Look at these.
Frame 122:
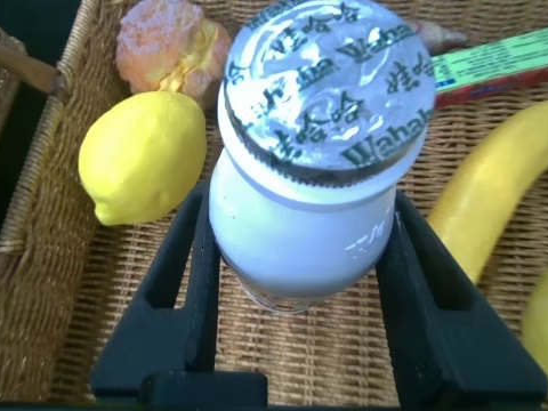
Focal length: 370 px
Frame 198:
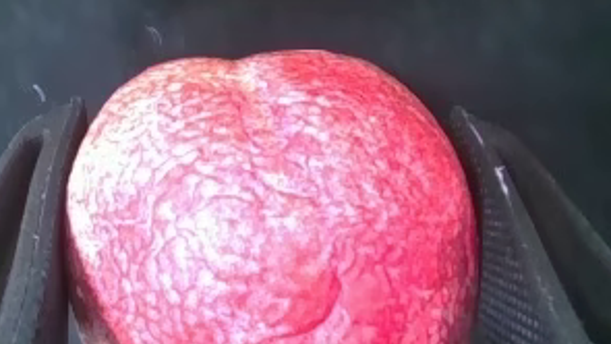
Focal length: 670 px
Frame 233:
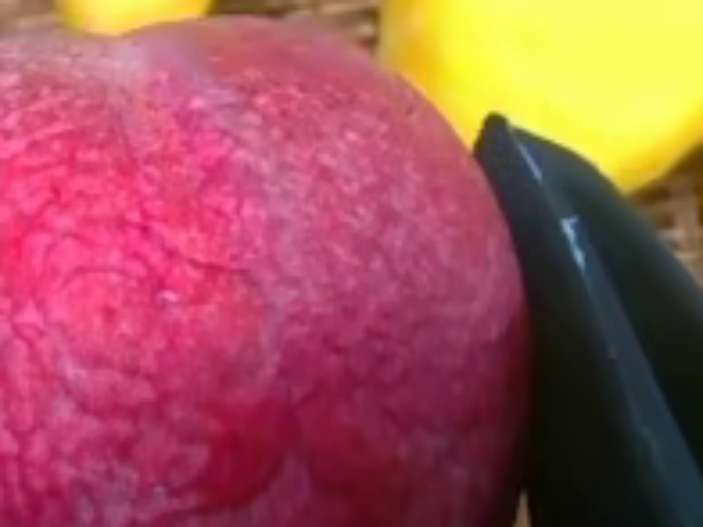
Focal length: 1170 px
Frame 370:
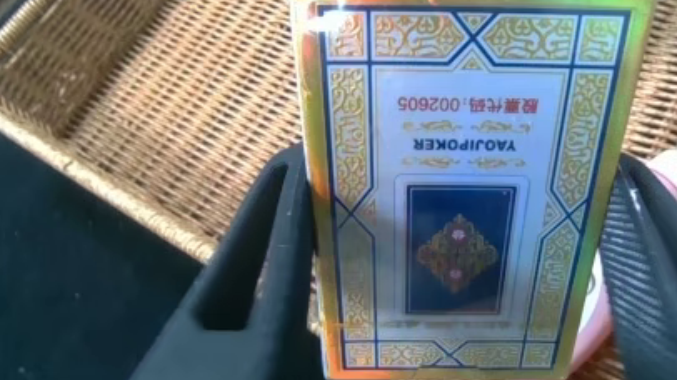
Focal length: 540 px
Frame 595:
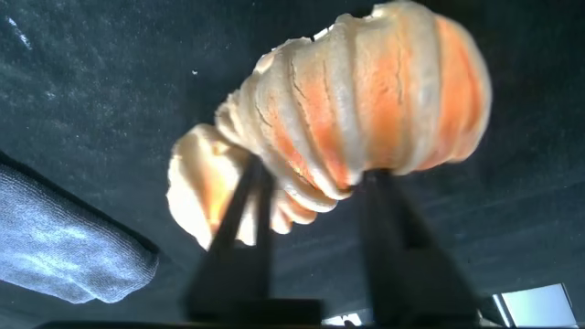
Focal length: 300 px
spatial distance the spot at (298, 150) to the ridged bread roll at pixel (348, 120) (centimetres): 1.8
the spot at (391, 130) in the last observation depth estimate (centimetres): 8.4
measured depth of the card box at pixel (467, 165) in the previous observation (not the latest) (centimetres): 11.2
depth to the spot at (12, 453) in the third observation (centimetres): 8.4
